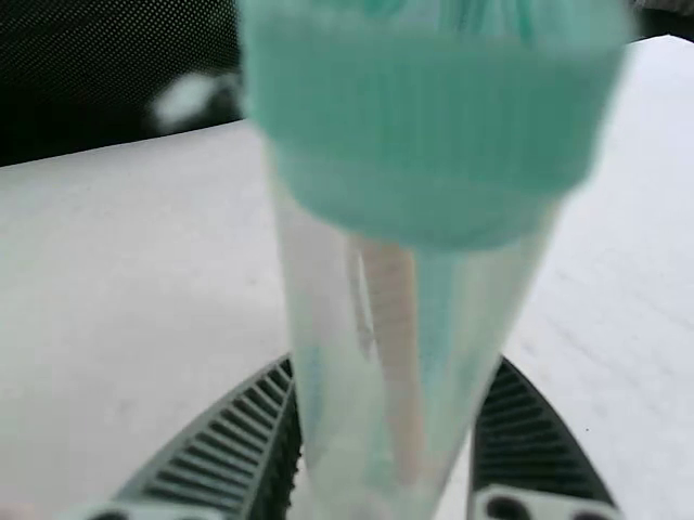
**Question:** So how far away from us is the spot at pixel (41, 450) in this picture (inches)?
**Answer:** 9

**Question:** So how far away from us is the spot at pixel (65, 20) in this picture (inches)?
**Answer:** 15

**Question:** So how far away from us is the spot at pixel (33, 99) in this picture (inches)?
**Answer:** 16

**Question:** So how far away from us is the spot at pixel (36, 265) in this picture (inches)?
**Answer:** 13

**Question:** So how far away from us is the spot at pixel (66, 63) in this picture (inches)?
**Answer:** 16

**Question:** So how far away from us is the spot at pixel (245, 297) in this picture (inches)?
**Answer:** 12

